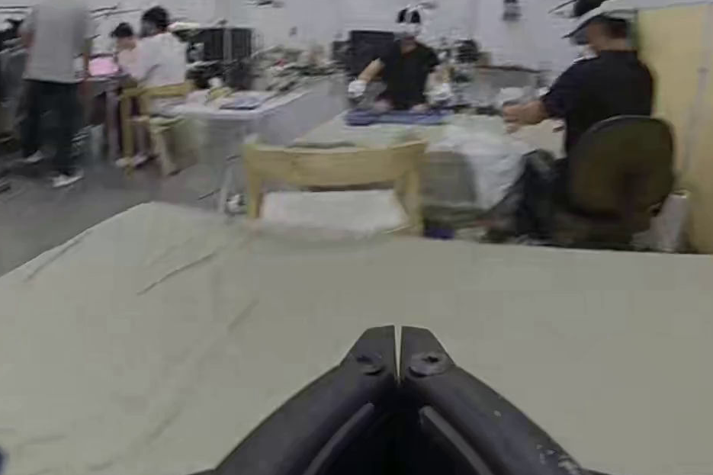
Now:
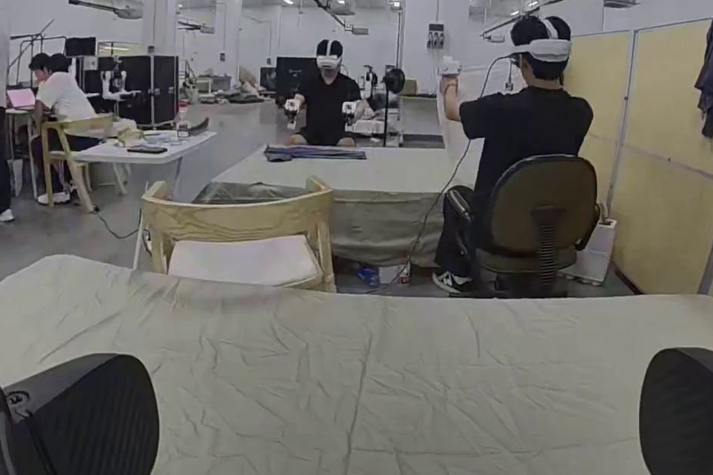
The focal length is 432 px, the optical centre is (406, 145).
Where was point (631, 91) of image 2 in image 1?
[707, 63]
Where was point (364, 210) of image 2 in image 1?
[443, 171]
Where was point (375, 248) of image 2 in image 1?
[453, 208]
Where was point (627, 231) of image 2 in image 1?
[700, 202]
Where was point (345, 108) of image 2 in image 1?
[422, 77]
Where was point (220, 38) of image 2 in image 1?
[291, 12]
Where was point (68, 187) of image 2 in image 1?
[147, 151]
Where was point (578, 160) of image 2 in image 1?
[657, 122]
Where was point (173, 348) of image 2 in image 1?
[273, 280]
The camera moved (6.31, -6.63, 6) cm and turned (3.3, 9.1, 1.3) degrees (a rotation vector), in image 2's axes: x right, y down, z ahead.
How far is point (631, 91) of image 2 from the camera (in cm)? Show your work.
In image 1: (707, 63)
Lens distortion: too large to triangulate
Depth ≈ 220.3 cm
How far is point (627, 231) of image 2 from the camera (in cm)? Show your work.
In image 1: (700, 202)
Lens distortion: too large to triangulate
Depth ≈ 209.8 cm
